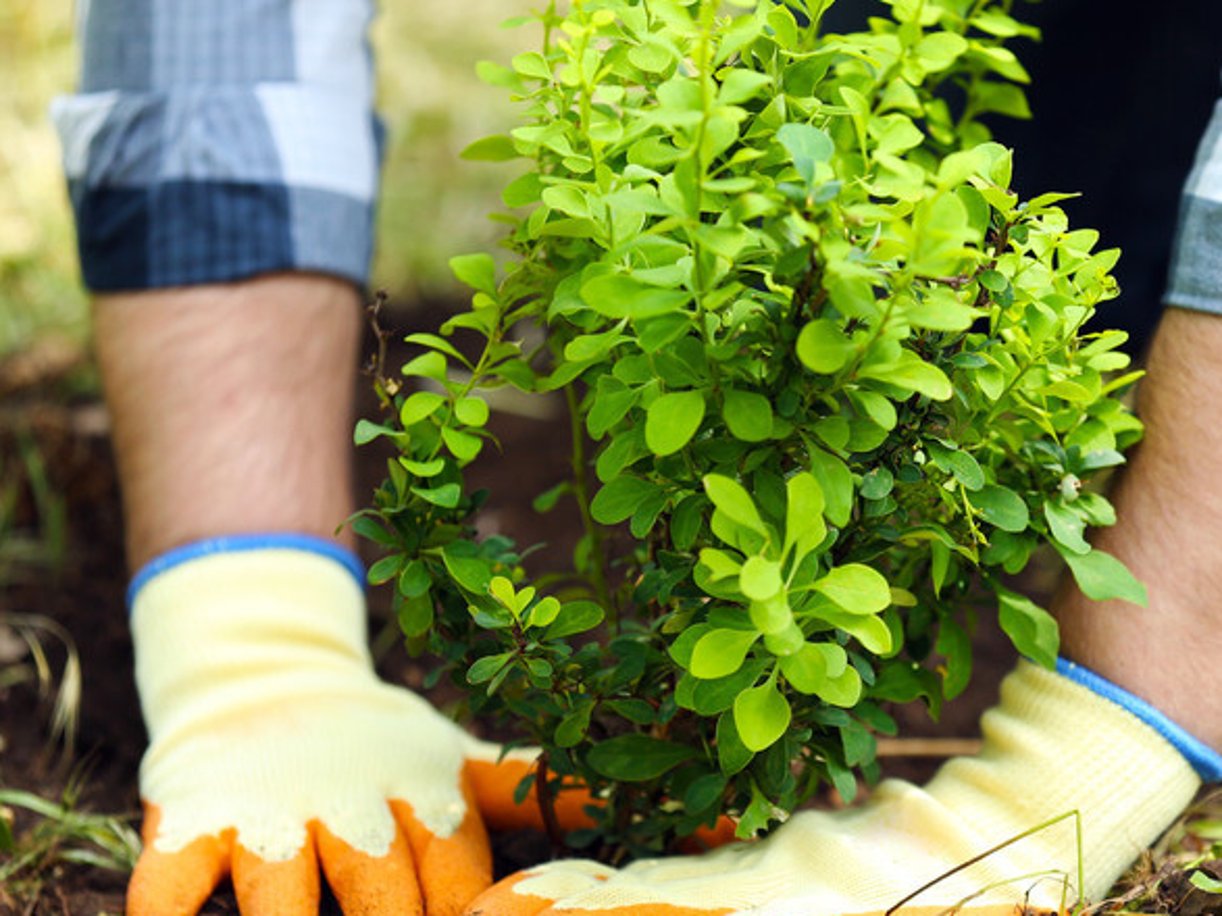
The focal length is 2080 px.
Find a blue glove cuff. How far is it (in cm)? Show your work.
Pixel: (242, 548)
Opposite edges: (134, 575), (359, 554)
Size in pixels = √((359 − 134)² + (575 − 554)²) = 226 px
Physical size ≈ 7.9 cm
Distance from the camera = focal length × physical size / size in pixels = 2080 × 7.9 / 226 = 72.7 cm
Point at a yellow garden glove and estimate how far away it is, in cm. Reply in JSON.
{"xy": [875, 860], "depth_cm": 61.5}
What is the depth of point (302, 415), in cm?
75.2
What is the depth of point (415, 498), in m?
0.590
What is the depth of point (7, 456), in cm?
91.0
